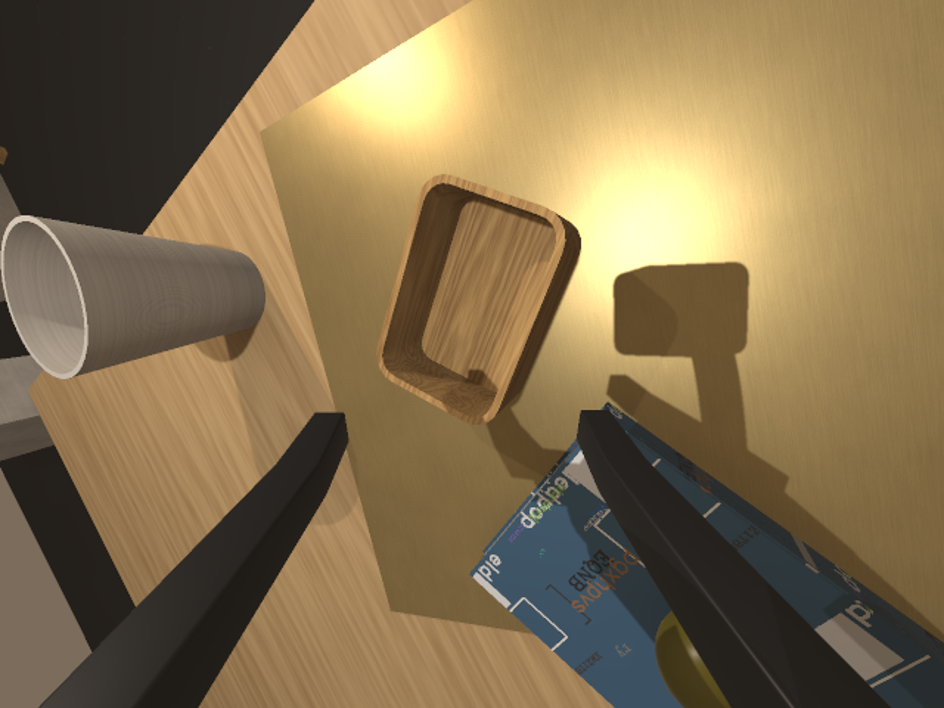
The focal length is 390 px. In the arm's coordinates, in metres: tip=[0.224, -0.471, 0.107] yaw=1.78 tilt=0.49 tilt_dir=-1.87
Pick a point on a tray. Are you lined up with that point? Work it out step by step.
Tray: at (474, 295)
Going straight down, the gripper lands at: (547, 354)
Gap right in the picture ≈ -0.044 m
Gap up in the picture ≈ 0.032 m
Picture right, in the arm's axes = (cos(yaw), sin(yaw)) = (cos(1.78), sin(1.78)) = (-0.208, 0.978)
Picture up, in the arm's axes = (-sin(yaw), cos(yaw)) = (-0.978, -0.208)
Move = gap right × picture right + gap up × picture up = -0.044 × (-0.208, 0.978) + 0.032 × (-0.978, -0.208) = (-0.022, -0.050) m
Goal = tip + move = (0.224, -0.471) + (-0.022, -0.050) = (0.202, -0.521) m
Distance to move = √((-0.022)² + (-0.050)²) = 0.055 m
Lined up (within 0.02 m)? 0.055 ≥ 0.02, so no
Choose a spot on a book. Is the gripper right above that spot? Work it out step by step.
Book: at (621, 608)
Going straight down, the gripper lands at: (547, 354)
Gap right in the picture ≈ 0.050 m
Gap up in the picture ≈ -0.130 m
Picture right, in the arm's axes = (cos(yaw), sin(yaw)) = (cos(1.78), sin(1.78)) = (-0.208, 0.978)
Picture up, in the arm's axes = (-sin(yaw), cos(yaw)) = (-0.978, -0.208)
Move = gap right × picture right + gap up × picture up = 0.050 × (-0.208, 0.978) + (-0.130) × (-0.978, -0.208) = (0.117, 0.076) m
Goal = tip + move = (0.224, -0.471) + (0.117, 0.076) = (0.341, -0.395) m
Distance to move = √(0.117² + 0.076²) = 0.140 m
Lined up (within 0.02 m)? 0.140 ≥ 0.02, so no
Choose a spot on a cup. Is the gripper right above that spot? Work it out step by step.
Cup: at (120, 294)
Going straight down, the gripper lands at: (547, 354)
Gap right in the picture ≈ -0.213 m
Gap up in the picture ≈ 0.033 m
Picture right, in the arm's axes = (cos(yaw), sin(yaw)) = (cos(1.78), sin(1.78)) = (-0.208, 0.978)
Picture up, in the arm's axes = (-sin(yaw), cos(yaw)) = (-0.978, -0.208)
Move = gap right × picture right + gap up × picture up = -0.213 × (-0.208, 0.978) + 0.033 × (-0.978, -0.208) = (0.012, -0.215) m
Goal = tip + move = (0.224, -0.471) + (0.012, -0.215) = (0.236, -0.686) m
Distance to move = √(0.012² + (-0.215)²) = 0.215 m
Lined up (within 0.02 m)? 0.215 ≥ 0.02, so no
